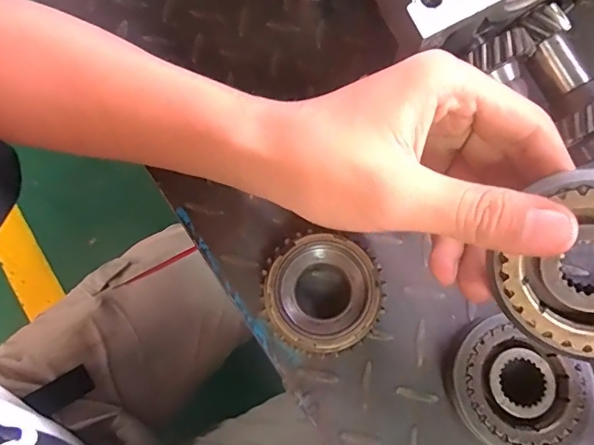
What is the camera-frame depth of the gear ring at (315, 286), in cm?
25.5
